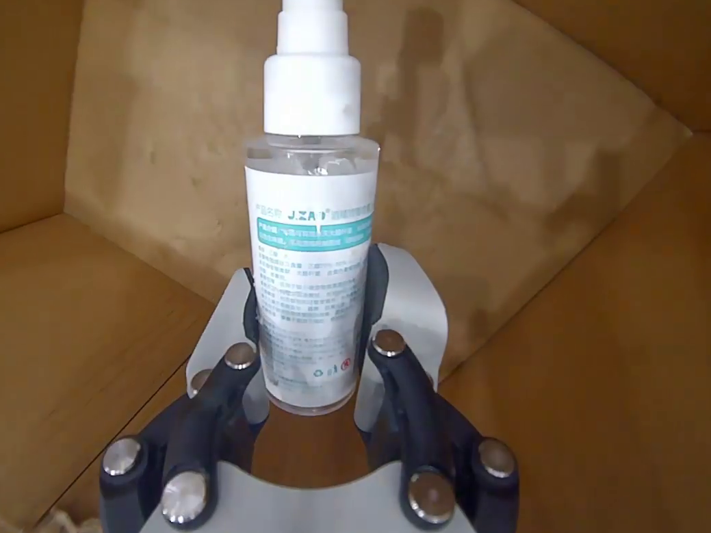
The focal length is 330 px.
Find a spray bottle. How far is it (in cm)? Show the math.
Pixel: (311, 174)
Edges: (245, 170), (375, 183)
Size in the image = sqrt((375 - 245)**2 + (183 - 170)**2) = 131 px
True size ~ 3.5 cm
Depth = focal length * true size / size in the image = 330 * 3.5 / 131 = 8.8 cm
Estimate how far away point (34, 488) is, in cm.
11.9
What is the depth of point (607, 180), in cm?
14.6
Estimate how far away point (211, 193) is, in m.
0.200
